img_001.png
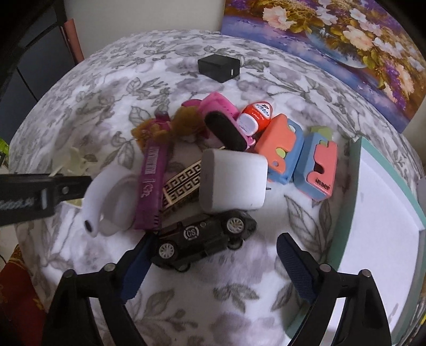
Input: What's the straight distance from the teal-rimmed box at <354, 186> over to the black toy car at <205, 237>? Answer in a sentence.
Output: A string stretched from the teal-rimmed box at <354, 186> to the black toy car at <205, 237> would measure 0.143 meters.
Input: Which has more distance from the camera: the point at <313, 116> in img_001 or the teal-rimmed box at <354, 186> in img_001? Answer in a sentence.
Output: Of the pair the teal-rimmed box at <354, 186> in img_001 and the point at <313, 116> in img_001, the one farther out is the point at <313, 116> in img_001.
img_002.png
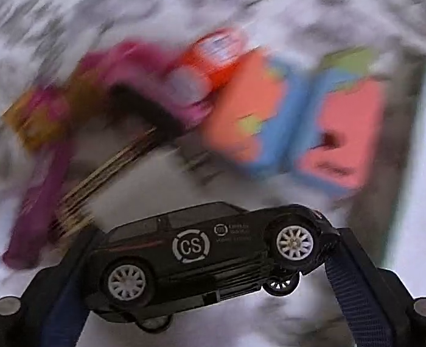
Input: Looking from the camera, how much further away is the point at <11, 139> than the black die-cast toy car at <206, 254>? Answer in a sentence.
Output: The point at <11, 139> is farther from the camera than the black die-cast toy car at <206, 254> by 0.113 meters.
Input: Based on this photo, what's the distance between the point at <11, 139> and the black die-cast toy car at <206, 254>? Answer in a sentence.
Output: Measured point to point, the point at <11, 139> and the black die-cast toy car at <206, 254> are 0.171 meters apart.
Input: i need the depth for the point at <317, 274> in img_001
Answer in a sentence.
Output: The z-distance from the camera to the point at <317, 274> in img_001 is 0.063 meters.
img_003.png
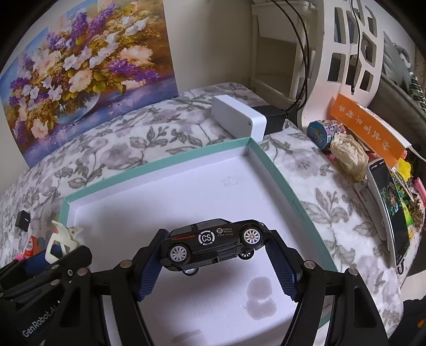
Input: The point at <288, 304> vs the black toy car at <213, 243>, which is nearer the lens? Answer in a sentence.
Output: Of the point at <288, 304> and the black toy car at <213, 243>, the lower depth value goes to the black toy car at <213, 243>.
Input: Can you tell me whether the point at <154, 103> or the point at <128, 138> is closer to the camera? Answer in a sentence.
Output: The nearer to the camera, of the point at <154, 103> and the point at <128, 138>, is the point at <128, 138>.
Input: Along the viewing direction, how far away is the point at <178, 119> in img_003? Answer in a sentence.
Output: The z-distance from the camera to the point at <178, 119> in img_003 is 0.301 meters.
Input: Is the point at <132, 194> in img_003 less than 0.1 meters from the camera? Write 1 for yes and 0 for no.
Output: 0
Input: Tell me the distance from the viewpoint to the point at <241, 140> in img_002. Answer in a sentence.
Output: The estimated depth of the point at <241, 140> in img_002 from the camera is 0.179 meters.
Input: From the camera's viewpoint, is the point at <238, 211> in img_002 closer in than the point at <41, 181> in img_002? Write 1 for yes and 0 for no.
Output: 1
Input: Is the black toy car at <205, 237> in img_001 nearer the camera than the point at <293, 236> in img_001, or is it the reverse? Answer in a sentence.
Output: Between the black toy car at <205, 237> in img_001 and the point at <293, 236> in img_001, the one that comes first in depth is the black toy car at <205, 237> in img_001.
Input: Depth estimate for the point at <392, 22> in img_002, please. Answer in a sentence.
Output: Seen from the camera, the point at <392, 22> in img_002 lies at a depth of 0.239 meters.
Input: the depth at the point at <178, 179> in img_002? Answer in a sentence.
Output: The camera is separated from the point at <178, 179> in img_002 by 0.157 meters.
